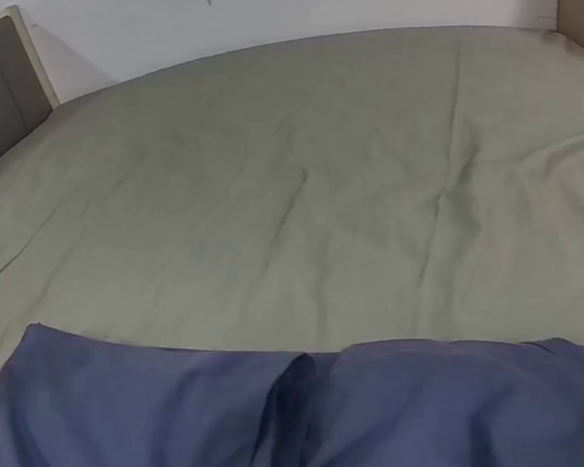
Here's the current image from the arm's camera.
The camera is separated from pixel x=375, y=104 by 55.3 cm.
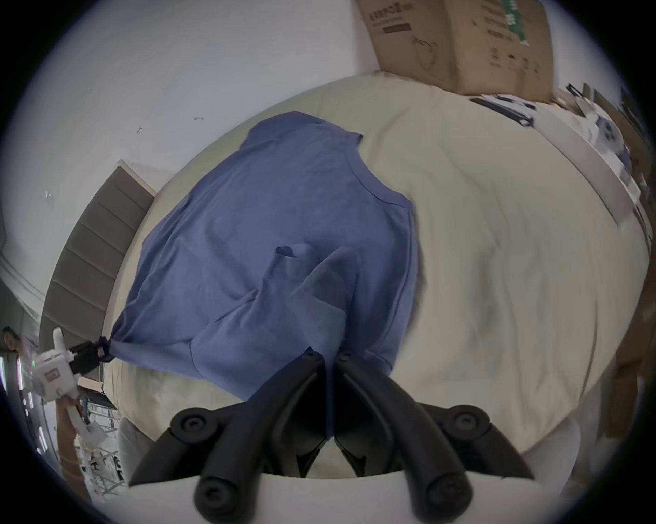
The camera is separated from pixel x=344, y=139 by 27.4 cm.
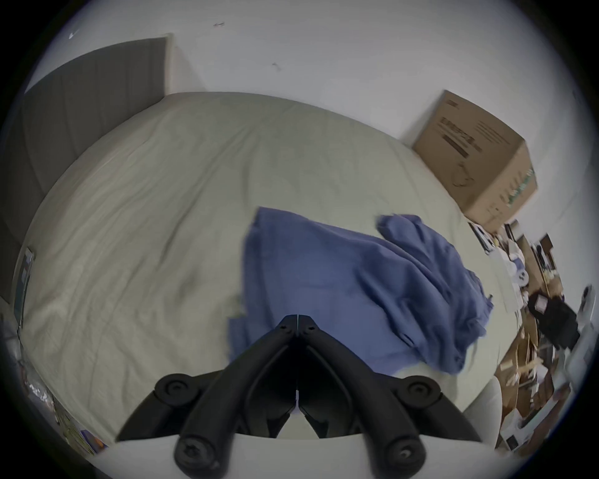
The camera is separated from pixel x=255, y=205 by 24.6 cm.
